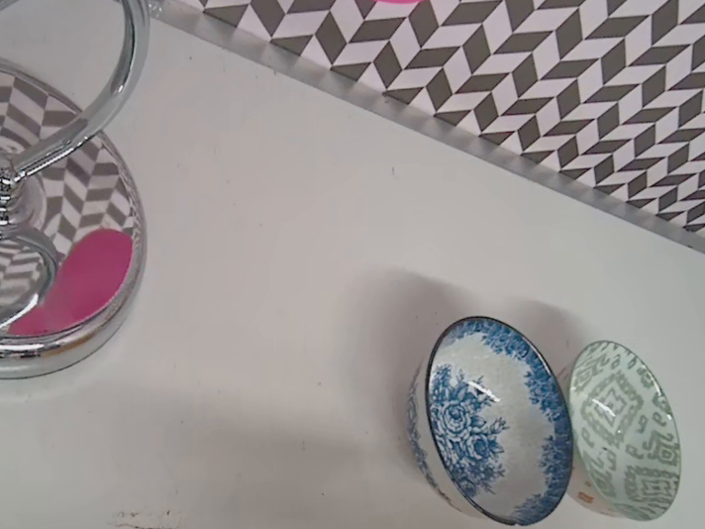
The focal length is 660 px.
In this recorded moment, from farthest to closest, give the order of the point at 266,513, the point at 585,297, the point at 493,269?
the point at 585,297 → the point at 493,269 → the point at 266,513

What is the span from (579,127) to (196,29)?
333mm

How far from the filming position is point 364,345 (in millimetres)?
447

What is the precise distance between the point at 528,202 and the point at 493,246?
0.07m

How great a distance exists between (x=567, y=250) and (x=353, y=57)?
256 millimetres

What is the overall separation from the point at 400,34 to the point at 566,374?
0.25 metres

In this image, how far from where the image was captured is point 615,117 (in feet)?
2.05

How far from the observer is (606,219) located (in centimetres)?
69.7

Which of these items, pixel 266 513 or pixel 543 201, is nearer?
pixel 266 513

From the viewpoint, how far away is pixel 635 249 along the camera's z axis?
28.01 inches

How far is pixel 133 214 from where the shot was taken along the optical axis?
0.36 metres

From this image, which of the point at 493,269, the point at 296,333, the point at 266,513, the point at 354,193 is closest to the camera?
the point at 266,513

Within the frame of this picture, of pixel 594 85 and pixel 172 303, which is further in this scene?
pixel 594 85

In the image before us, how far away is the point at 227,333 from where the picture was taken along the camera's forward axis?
0.39m

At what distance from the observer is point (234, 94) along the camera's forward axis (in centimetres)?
46.9

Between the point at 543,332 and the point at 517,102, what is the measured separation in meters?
0.17

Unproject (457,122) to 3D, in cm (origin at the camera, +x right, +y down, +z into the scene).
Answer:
(8.1, -10.1, 59.6)

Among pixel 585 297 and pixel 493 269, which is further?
pixel 585 297

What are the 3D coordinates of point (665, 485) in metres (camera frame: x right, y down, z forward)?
(0.218, 0.150, 0.490)

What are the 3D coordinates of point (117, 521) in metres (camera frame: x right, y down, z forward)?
(-0.115, 0.118, 0.298)

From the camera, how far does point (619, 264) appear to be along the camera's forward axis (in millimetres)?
682

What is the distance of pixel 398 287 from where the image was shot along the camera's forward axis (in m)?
0.49

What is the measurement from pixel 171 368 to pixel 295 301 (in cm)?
10.1
